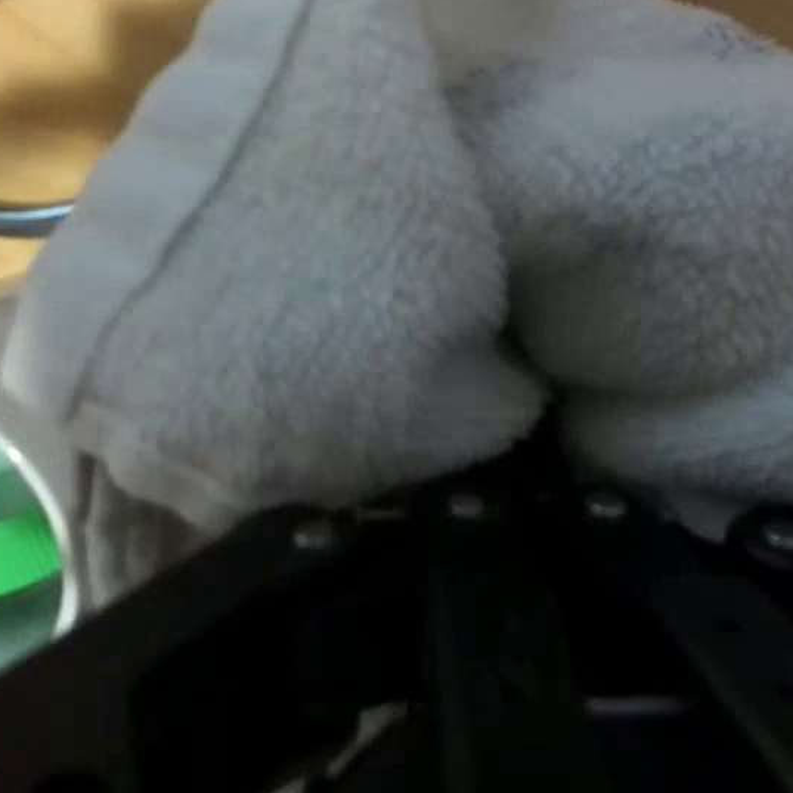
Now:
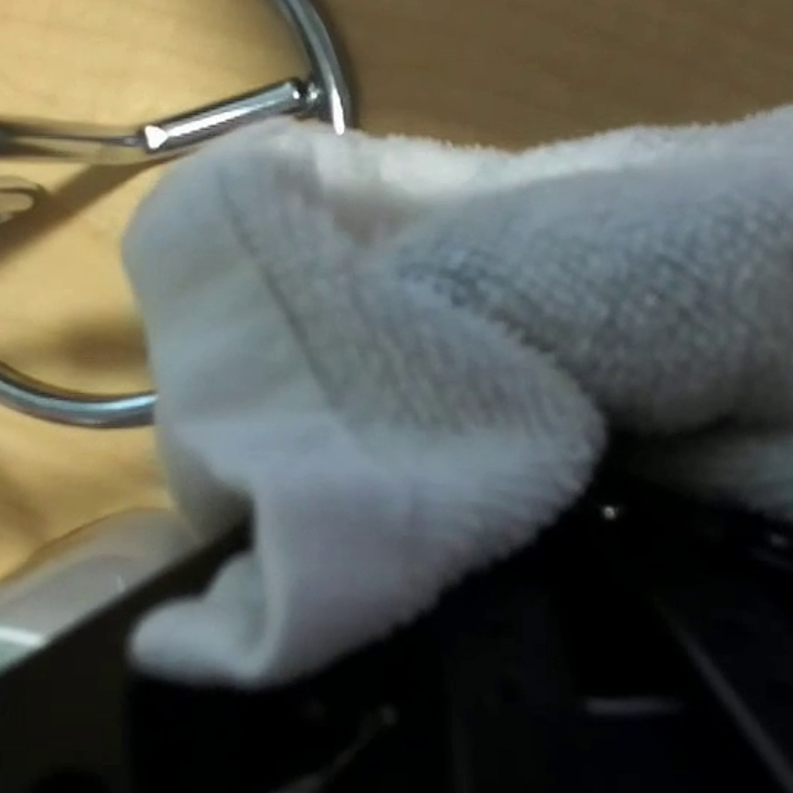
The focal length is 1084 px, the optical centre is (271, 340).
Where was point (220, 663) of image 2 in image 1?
moved
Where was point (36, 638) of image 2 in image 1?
out of view
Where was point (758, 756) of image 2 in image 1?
on the gripper
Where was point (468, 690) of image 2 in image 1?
on the gripper
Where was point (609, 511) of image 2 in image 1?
on the gripper
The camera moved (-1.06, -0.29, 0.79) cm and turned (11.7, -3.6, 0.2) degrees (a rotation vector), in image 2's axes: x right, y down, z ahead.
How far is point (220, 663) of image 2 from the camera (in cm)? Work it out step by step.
Same point in image 1: it moved, so can't triangulate
Depth by eye ~ 9.6 cm
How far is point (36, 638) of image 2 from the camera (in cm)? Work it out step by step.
Same point in image 1: out of view, so can't triangulate
Depth by eye ~ 20.2 cm
